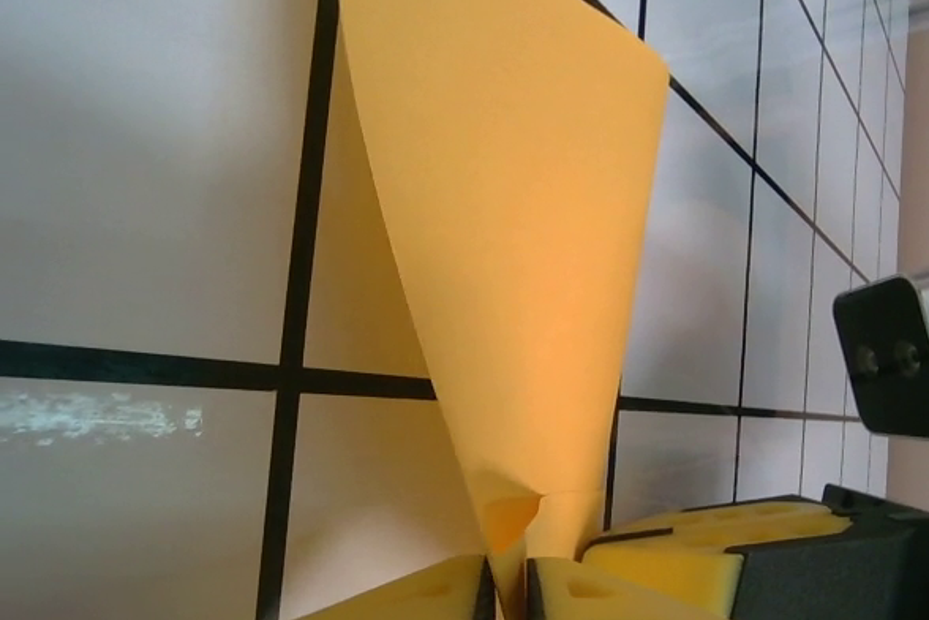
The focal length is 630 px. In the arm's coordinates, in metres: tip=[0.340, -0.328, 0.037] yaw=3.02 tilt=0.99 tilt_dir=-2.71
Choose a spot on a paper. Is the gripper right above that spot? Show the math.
Paper: pixel (503, 108)
Spot straight below the gripper: (389, 550)
Gap right in the image ≈ 0.023 m
Gap up in the image ≈ 0.083 m
Image right, in the arm's axes = (cos(yaw), sin(yaw)) = (cos(3.02), sin(3.02)) = (-0.993, 0.121)
Image up, in the arm's axes = (-sin(yaw), cos(yaw)) = (-0.121, -0.993)
Move = gap right * image right + gap up * image up = 0.023 * (-0.993, 0.121) + 0.083 * (-0.121, -0.993) = (-0.033, -0.080) m
Target = tip + move = (0.340, -0.328) + (-0.033, -0.080) = (0.307, -0.408) m
Length of the move = sqrt((-0.033)^2 + (-0.080)^2) = 0.087 m
Lined up (within 0.02 m)? 0.087 >= 0.02, so no
